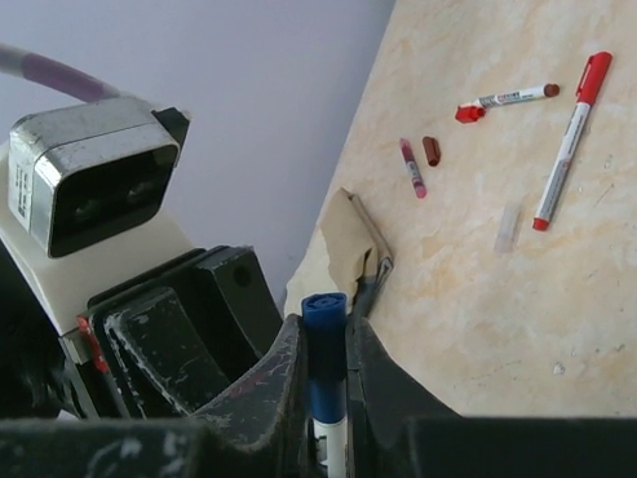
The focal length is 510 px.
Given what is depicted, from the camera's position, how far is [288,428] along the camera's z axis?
75mm

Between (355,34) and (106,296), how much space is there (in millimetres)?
810

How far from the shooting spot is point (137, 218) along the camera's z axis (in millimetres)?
181

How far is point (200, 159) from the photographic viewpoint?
2.585ft

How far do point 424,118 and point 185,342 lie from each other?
1.651 feet

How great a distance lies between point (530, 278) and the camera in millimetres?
363

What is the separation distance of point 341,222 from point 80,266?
468mm

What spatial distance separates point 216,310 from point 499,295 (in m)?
0.269

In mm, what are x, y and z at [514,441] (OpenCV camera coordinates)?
(13, 13, 32)

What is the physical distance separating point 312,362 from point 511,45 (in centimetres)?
46.4

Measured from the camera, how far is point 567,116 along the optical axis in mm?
389

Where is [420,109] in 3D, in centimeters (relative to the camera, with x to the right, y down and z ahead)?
(12.5, -15.8, 61.8)

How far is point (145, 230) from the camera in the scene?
0.187m

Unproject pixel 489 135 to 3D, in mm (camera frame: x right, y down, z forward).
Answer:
(161, -98, 473)

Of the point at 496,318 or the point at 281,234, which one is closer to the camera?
the point at 496,318

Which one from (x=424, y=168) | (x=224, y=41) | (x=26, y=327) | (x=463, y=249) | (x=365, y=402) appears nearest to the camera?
(x=365, y=402)

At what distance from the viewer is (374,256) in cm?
53.7

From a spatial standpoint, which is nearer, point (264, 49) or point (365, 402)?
point (365, 402)

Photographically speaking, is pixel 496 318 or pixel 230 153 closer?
pixel 496 318

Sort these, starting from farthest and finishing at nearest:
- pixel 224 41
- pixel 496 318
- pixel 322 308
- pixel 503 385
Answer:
pixel 224 41 > pixel 496 318 > pixel 503 385 > pixel 322 308

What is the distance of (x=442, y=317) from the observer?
1.435ft

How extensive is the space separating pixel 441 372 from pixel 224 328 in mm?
277

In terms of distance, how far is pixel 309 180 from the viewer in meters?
0.853
